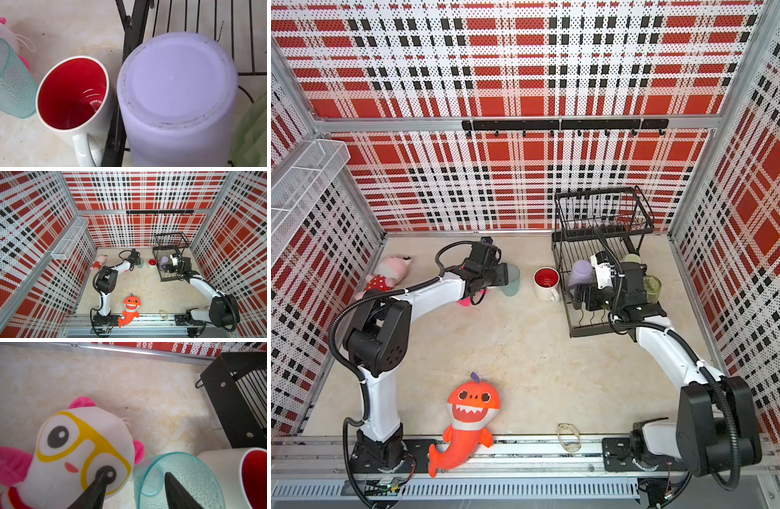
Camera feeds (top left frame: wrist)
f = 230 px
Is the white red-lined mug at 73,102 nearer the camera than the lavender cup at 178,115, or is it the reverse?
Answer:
The lavender cup is closest.
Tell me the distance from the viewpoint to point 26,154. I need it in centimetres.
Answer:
The depth is 29.7 cm.
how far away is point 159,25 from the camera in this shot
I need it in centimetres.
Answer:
The depth is 36.6 cm.
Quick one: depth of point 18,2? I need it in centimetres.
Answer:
Maybe 48.6 cm.
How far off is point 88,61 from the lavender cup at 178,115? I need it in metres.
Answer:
It's about 0.155 m.
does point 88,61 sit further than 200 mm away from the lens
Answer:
Yep
